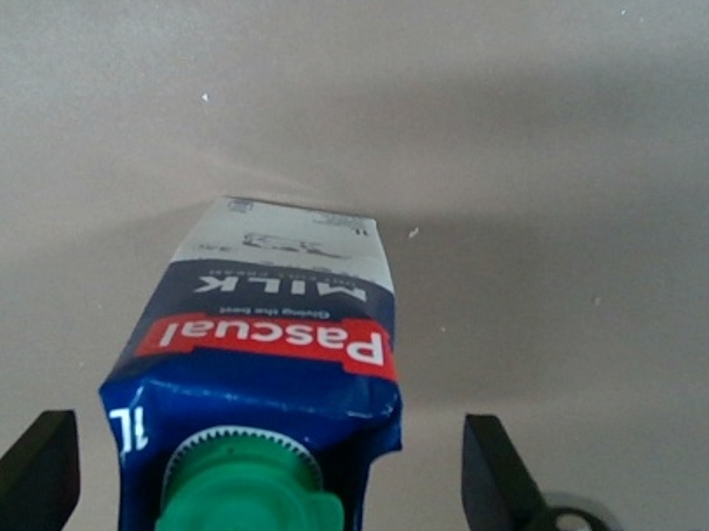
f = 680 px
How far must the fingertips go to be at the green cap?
3.6 centimetres
